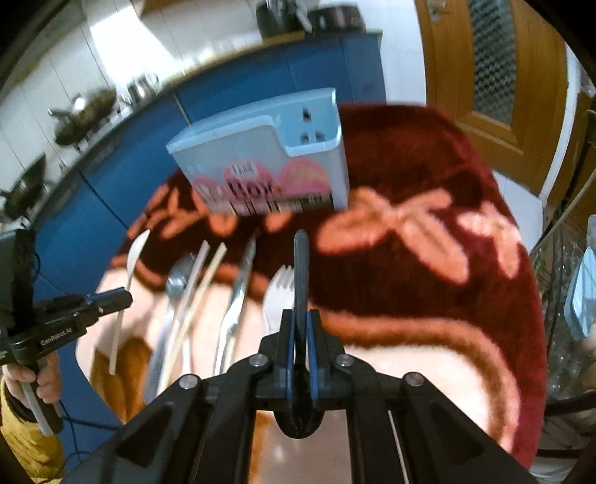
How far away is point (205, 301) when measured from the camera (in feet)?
0.699

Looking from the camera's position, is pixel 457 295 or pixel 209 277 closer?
pixel 457 295

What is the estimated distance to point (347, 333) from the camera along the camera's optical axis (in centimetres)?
16.0

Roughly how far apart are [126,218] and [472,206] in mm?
893

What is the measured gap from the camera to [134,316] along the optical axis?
23.1cm

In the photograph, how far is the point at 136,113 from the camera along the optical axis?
45.5 centimetres

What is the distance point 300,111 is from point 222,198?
0.448 feet

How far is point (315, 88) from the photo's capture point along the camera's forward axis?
0.842 metres

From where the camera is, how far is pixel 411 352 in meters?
0.138

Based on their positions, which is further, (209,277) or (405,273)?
(209,277)

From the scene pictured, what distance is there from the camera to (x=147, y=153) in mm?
559

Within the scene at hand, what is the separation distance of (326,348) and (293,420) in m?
0.037

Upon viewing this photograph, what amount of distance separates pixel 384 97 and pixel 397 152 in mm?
1373

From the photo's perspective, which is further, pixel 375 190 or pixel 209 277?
pixel 375 190

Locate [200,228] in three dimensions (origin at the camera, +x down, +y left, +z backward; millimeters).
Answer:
(-40, 129, -282)

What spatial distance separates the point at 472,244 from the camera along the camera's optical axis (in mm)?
168

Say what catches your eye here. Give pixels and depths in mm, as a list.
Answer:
- blue utensil box [268,164]: 207 mm
- red flowered blanket [428,261]: 173 mm
- metal fork [175,287]: 225 mm
- black spoon [301,268]: 108 mm

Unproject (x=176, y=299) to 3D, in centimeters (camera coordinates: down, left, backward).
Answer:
(4.6, 13.6, -22.5)
